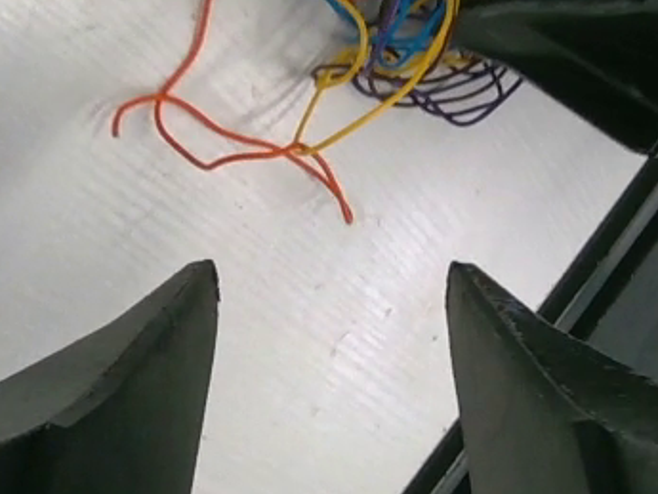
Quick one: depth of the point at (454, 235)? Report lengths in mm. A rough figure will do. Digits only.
303
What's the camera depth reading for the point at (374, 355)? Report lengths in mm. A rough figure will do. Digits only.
299
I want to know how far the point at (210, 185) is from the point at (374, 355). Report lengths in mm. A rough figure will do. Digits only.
102
